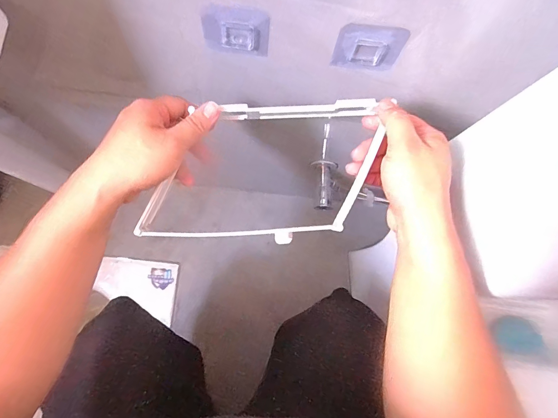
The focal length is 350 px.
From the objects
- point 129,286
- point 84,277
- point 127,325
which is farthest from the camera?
point 129,286

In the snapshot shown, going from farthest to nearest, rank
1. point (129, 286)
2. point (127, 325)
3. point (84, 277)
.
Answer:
point (129, 286) > point (127, 325) > point (84, 277)

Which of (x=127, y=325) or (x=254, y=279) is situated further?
(x=254, y=279)

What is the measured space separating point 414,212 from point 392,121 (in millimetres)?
76

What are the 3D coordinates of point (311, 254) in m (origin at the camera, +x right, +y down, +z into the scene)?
(0.076, 0.108, 0.836)

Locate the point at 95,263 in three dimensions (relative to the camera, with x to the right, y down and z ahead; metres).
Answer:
(-0.152, 0.045, 0.282)

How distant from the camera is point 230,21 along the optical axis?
29.0cm

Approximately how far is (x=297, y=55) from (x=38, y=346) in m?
0.362

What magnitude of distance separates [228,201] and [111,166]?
1.783ft

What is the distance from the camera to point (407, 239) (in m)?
0.281

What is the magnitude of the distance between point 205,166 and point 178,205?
106 millimetres

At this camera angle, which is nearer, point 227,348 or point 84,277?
point 84,277

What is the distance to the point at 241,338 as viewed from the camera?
0.822 metres

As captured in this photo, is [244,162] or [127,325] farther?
[244,162]

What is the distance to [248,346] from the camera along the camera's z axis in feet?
2.711

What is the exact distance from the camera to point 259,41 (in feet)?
1.008

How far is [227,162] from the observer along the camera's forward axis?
769 mm

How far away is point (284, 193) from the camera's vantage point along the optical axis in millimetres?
810

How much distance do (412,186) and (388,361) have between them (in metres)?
0.153

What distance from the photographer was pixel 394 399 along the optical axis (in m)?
0.290

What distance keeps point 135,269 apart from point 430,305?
0.670 metres

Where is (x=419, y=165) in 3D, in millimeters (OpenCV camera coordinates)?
(107, -33, 271)

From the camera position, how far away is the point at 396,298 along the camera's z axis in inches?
11.82
